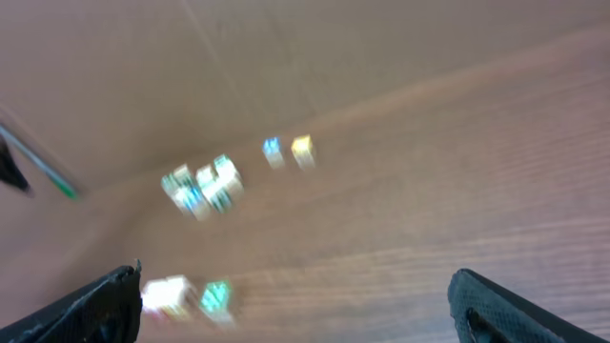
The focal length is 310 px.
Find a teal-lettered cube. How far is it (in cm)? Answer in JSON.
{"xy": [214, 304], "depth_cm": 35.0}
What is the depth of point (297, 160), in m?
0.518
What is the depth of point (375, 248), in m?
0.324
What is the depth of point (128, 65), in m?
0.657
